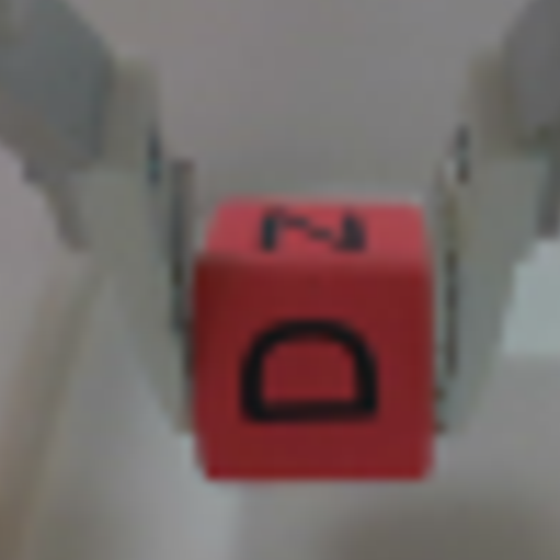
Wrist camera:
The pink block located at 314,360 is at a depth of 7 inches.
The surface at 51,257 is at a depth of 10 inches.
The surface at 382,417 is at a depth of 7 inches.
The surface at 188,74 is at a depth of 12 inches.
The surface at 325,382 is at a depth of 7 inches.
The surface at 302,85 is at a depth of 13 inches.
